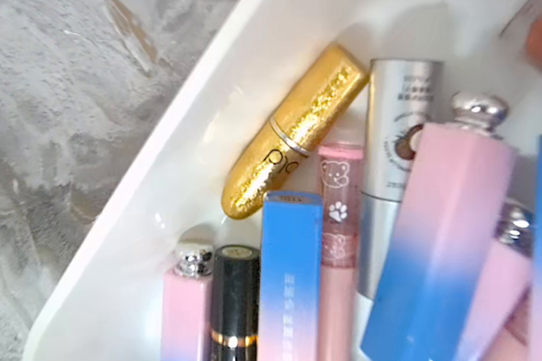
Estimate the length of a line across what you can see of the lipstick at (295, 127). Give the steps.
Actual span ≈ 7.4 cm
Edge pixels: (226, 214), (352, 57)
Span in pixels = sqrt((352 - 226)^2 + (214 - 57)^2) = 201 px
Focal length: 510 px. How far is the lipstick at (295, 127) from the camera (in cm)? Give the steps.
Depth = focal length * actual span / span in pixels = 510 * 7.4 / 201 = 18.8 cm
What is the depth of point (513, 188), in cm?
16.8
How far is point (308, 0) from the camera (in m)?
0.155
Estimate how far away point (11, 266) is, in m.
0.300
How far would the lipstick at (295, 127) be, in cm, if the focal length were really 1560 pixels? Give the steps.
Depth = focal length * actual span / span in pixels = 1560 * 7.4 / 201 = 57.4 cm
